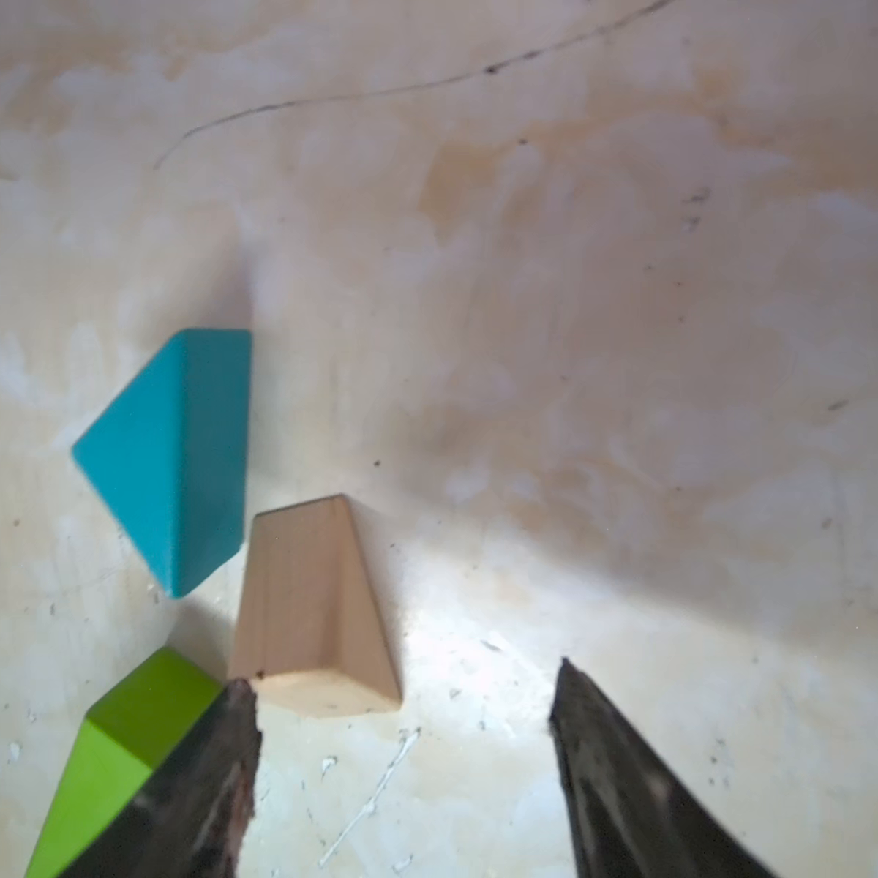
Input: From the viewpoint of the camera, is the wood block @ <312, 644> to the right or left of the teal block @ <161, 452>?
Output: right
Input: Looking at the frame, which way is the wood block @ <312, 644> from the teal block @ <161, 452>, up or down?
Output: down
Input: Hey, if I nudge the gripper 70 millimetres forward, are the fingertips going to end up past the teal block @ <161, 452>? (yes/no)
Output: yes
